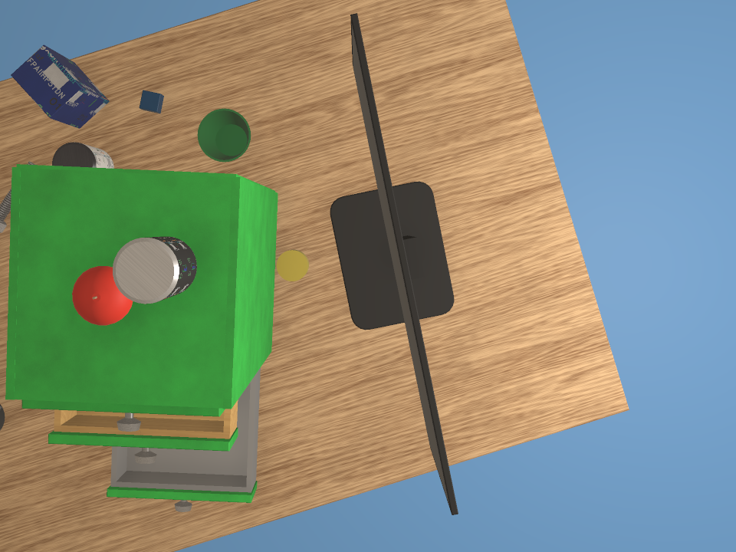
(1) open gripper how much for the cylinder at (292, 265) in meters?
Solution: 0.05 metres
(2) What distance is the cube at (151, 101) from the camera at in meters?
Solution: 1.64 metres
